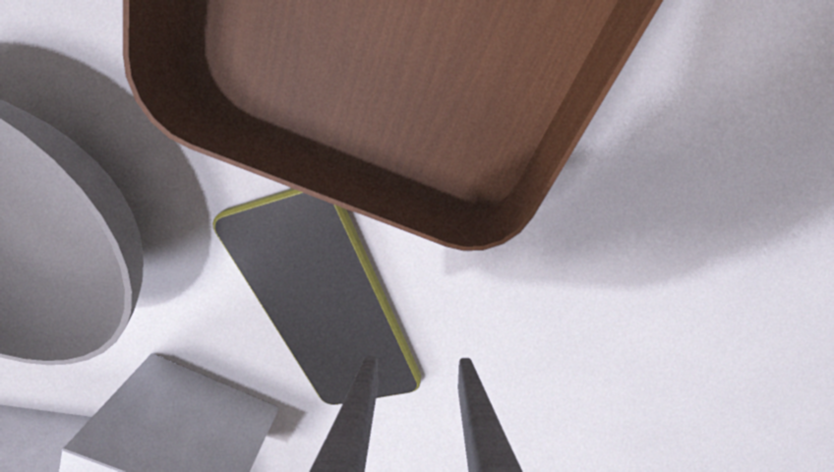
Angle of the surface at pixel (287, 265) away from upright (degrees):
90
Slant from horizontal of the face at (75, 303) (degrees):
47
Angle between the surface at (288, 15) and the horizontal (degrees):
0
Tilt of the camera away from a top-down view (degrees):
29
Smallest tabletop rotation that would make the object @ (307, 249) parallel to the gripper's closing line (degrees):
71
